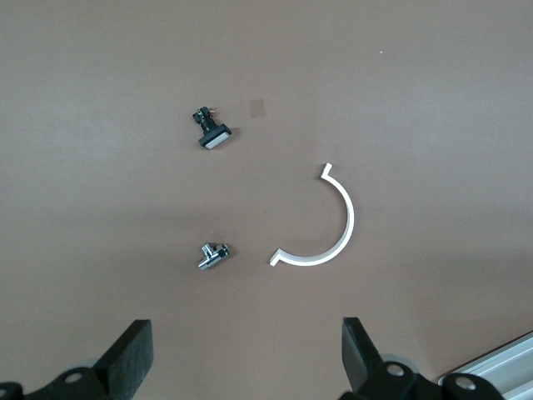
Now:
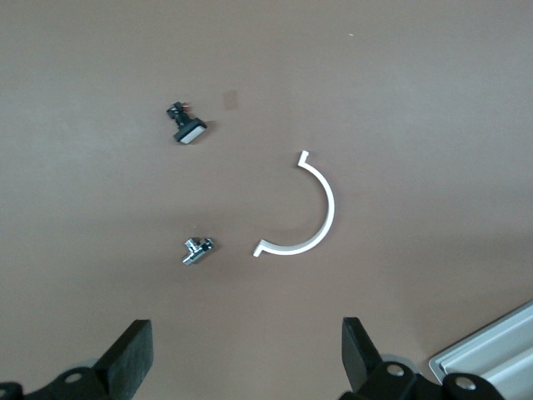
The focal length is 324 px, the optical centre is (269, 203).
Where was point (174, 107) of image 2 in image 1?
[200, 112]
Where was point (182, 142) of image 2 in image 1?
[206, 147]
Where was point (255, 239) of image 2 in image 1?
[272, 248]
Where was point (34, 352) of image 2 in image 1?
[40, 348]
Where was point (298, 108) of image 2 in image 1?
[324, 121]
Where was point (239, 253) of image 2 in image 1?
[255, 261]
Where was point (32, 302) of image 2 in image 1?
[42, 298]
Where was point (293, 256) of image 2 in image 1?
[309, 267]
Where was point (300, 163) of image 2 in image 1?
[323, 176]
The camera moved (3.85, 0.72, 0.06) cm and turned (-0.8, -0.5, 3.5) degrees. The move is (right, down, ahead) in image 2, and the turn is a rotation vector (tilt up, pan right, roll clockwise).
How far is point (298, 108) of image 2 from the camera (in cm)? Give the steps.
In image 1: (324, 121)
Lens distortion: small
Corrected for the turn = (324, 121) rotated by (0.8, 0.5, -3.5) degrees = (322, 113)
Parallax in x = 322 - 298 = 24 px
Pixels from centre = 322 - 269 = 53 px
Depth = (focal length * move right - pixels from centre * move ahead) / parallax = (324 * 3.85 - 53 * 0.06) / 24 = (1247.4 - 3.18) / 24 = 1244.22 / 24 = 51.8 cm
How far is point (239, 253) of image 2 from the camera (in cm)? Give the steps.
In image 1: (255, 261)
Lens distortion: small
Corrected for the turn = (255, 261) rotated by (0.8, 0.5, -3.5) degrees = (261, 257)
Parallax in x = 261 - 239 = 22 px
Pixels from centre = 261 - 269 = -8 px
Depth = (focal length * move right - pixels from centre * move ahead) / parallax = (324 * 3.85 - (-8) * 0.06) / 22 = (1247.4 - (-0.48)) / 22 = 1247.88 / 22 = 56.7 cm
